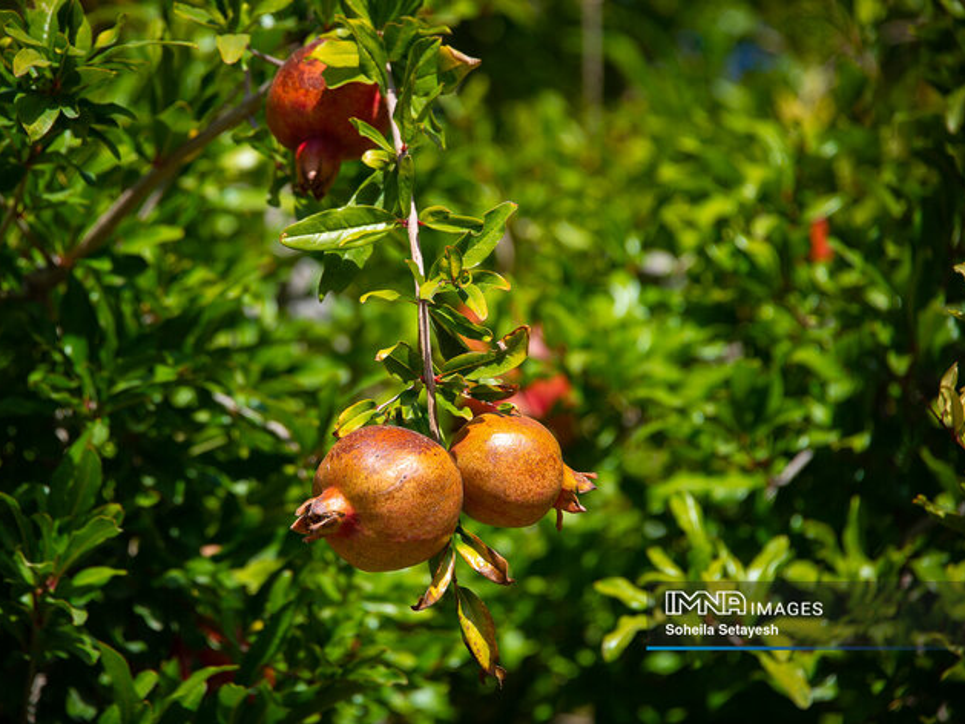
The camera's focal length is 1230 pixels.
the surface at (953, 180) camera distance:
921 millimetres
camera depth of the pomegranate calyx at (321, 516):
619 millimetres
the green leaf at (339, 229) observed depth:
681 millimetres
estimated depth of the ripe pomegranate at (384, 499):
604 millimetres
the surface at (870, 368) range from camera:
959 millimetres
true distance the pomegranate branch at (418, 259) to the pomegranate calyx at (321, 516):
152 millimetres
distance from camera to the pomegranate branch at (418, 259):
672 millimetres
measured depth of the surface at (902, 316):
941 millimetres
